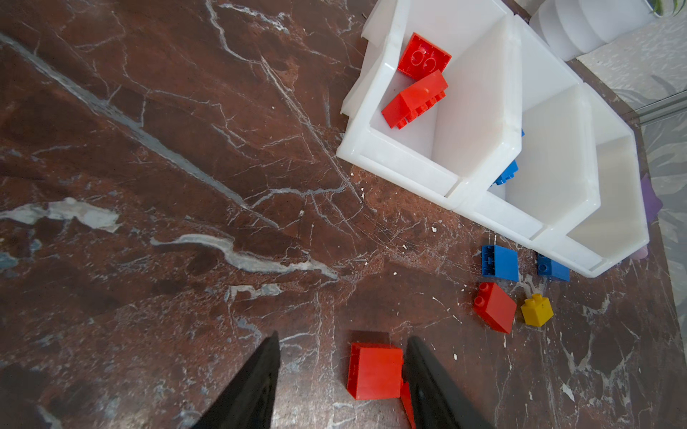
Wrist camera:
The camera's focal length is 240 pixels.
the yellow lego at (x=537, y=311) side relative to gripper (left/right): right
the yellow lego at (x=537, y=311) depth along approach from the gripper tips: 13.0cm
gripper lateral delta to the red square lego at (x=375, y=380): 2.6cm right
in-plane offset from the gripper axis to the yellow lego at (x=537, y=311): 22.0cm right and 12.4cm down
